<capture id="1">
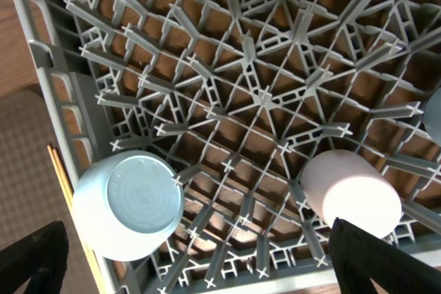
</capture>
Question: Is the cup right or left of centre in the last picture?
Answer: right

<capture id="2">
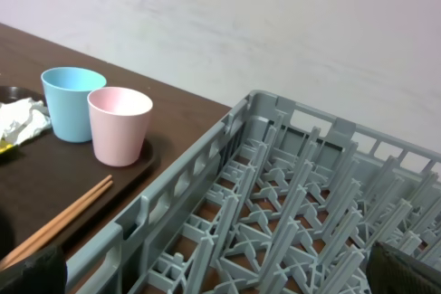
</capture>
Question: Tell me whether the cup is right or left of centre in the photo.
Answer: left

